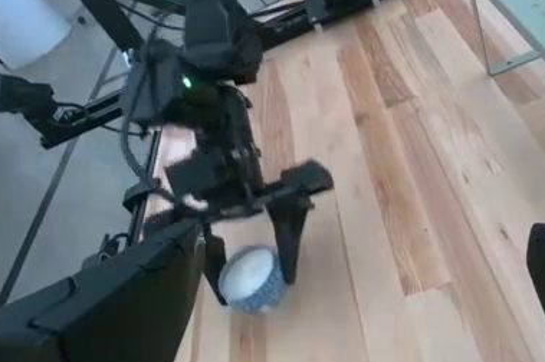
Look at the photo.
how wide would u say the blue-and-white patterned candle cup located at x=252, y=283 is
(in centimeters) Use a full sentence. The blue-and-white patterned candle cup located at x=252, y=283 measures 5.7 centimeters across.
